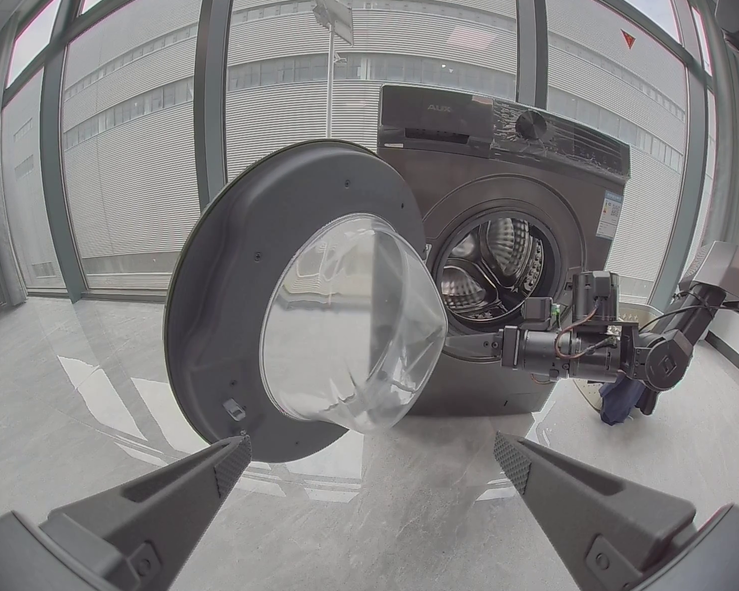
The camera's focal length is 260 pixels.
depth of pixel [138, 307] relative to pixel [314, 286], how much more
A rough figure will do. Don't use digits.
One hundred three centimetres.
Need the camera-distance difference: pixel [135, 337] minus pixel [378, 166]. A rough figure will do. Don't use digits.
Seventy-two centimetres.
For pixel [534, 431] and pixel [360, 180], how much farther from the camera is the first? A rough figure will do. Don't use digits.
Thirty-nine centimetres.
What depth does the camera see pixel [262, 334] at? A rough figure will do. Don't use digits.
Twenty-five centimetres.
